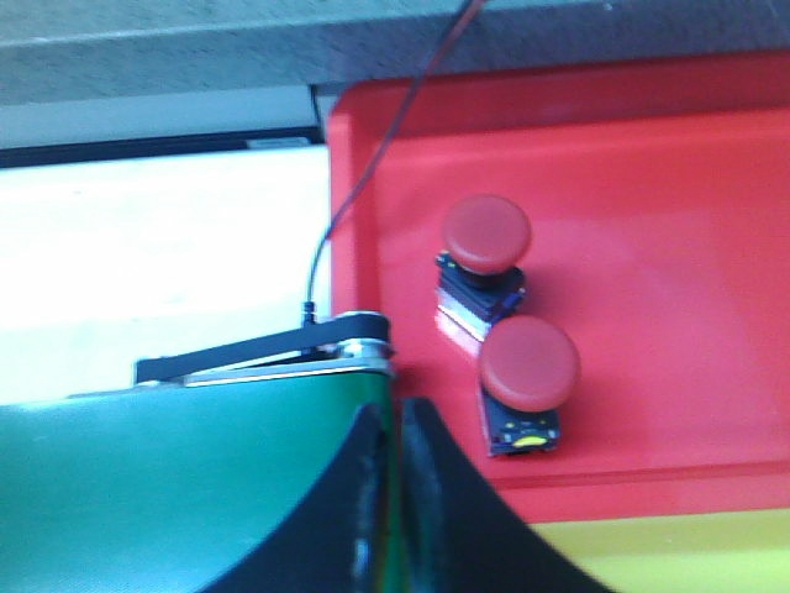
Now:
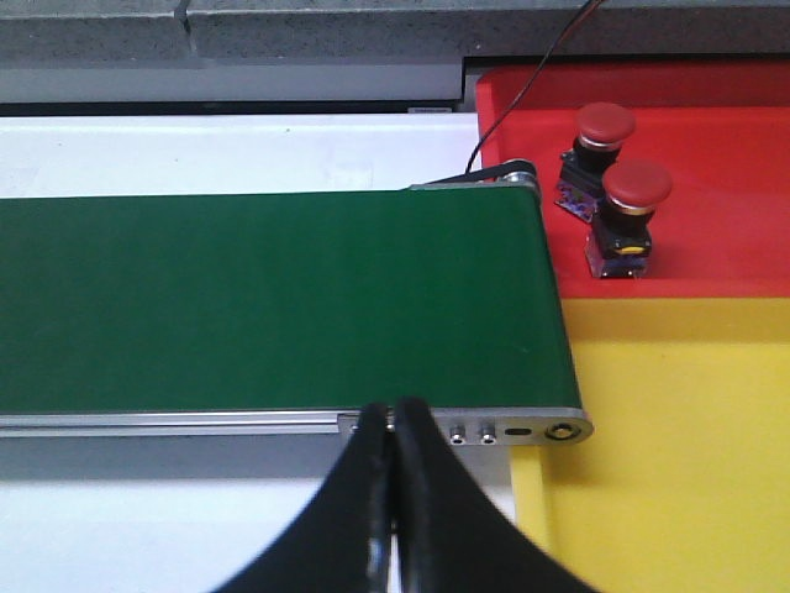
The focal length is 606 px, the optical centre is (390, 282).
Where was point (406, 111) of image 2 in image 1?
[246, 147]
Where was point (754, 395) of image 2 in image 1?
out of view
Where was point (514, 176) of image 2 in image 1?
[356, 344]
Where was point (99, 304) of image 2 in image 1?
out of view
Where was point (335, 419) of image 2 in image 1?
out of view
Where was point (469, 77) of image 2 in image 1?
[322, 100]
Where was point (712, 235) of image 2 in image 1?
[651, 349]
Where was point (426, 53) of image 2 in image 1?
[246, 85]
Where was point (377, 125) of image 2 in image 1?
[203, 176]
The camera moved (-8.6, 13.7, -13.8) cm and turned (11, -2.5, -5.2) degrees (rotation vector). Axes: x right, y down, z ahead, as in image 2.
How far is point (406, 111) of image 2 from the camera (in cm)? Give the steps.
Same point in image 1: (246, 147)
Lens distortion: small
With the camera's turn undone = (246, 147) rotated by (-11, 2.5, 5.2) degrees = (284, 255)
Shift in y = 255 − 111 = 144 px
Pixels from centre = 255 − 282 = -27 px
Depth = (focal length × move down − pixels from centre × move ahead) ÷ shift = (606 × 13.7 − (-27) × (-13.8)) ÷ 144 = (8302.2 − 372.6) ÷ 144 = 7929.6 ÷ 144 = 55.1 cm
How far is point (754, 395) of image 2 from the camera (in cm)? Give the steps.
Same point in image 1: out of view, so can't triangulate
Depth ≈ 34.5 cm
